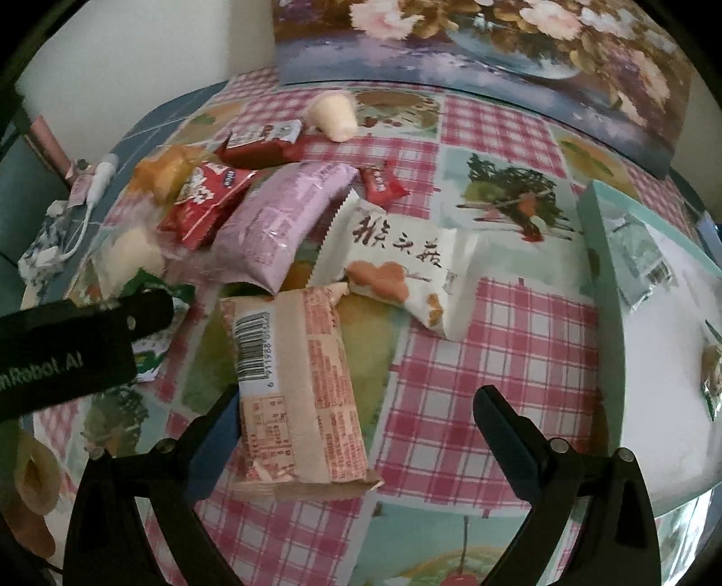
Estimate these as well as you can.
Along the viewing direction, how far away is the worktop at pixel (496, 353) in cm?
About 13.1 cm
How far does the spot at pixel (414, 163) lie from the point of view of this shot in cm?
About 19.1 cm
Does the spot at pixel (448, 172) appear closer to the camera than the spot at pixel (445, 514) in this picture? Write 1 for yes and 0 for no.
0
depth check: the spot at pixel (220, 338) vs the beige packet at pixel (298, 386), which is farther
The spot at pixel (220, 338)
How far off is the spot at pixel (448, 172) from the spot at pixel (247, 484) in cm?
About 23.0 cm
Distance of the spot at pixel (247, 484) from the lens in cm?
About 9.0 cm
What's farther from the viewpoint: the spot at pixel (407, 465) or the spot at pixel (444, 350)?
The spot at pixel (444, 350)
